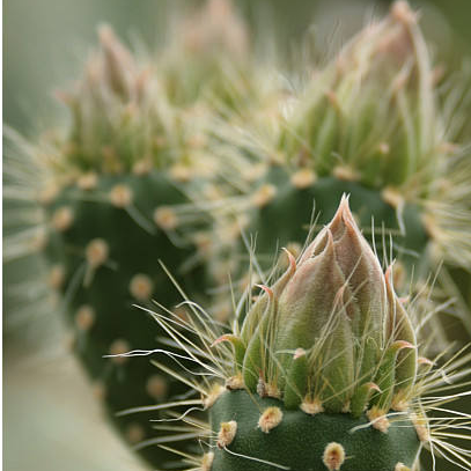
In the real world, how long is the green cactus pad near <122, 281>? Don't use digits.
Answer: Five centimetres.
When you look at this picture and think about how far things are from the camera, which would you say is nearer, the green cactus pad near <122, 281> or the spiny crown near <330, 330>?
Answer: The spiny crown.
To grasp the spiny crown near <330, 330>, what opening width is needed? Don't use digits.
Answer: Three centimetres.
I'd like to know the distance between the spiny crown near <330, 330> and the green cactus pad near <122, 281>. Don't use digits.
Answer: Eight centimetres.
